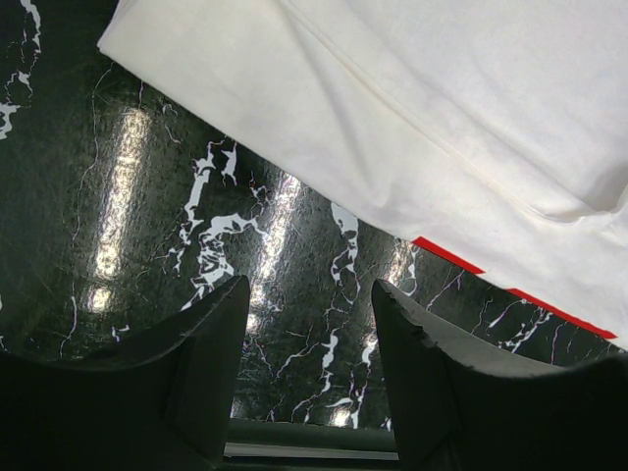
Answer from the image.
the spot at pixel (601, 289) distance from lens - 34.5 centimetres
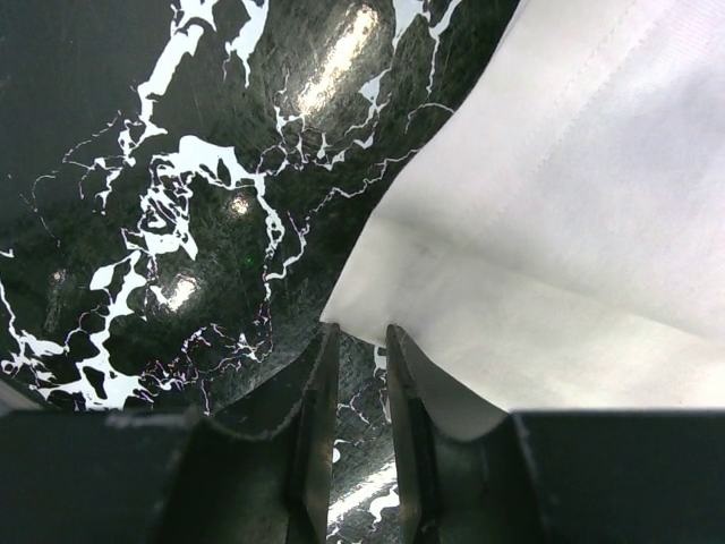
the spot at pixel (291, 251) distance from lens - 14.5 centimetres
